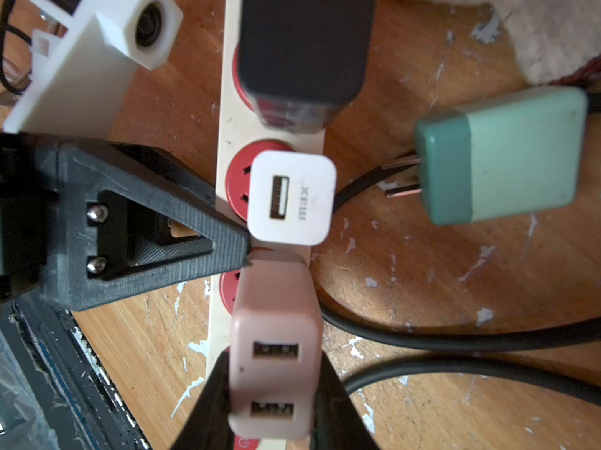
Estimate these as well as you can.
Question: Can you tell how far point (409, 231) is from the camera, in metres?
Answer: 0.140 metres

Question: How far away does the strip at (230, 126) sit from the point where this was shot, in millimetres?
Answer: 105 millimetres

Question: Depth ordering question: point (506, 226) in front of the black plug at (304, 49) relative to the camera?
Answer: No

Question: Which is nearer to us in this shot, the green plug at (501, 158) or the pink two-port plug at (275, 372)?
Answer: The pink two-port plug

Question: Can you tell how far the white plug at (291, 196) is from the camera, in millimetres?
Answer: 82 millimetres

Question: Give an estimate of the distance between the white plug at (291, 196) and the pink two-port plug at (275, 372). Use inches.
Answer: 1.9 inches

